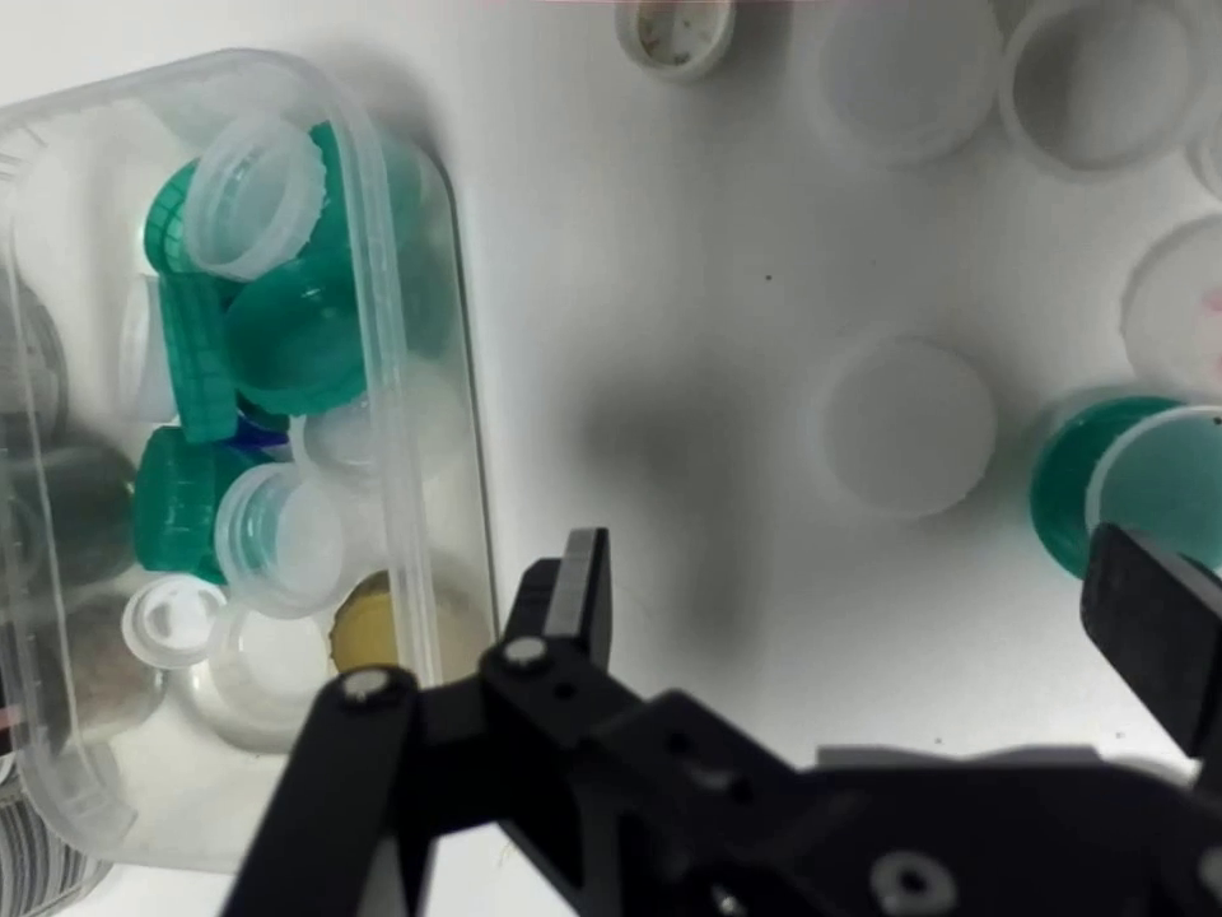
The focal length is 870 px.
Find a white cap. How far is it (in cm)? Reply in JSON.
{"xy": [910, 55], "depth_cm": 18.7}
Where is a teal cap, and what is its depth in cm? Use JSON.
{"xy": [293, 345], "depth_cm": 19.6}
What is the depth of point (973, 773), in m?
0.088
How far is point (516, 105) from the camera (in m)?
0.216
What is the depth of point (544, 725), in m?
0.100
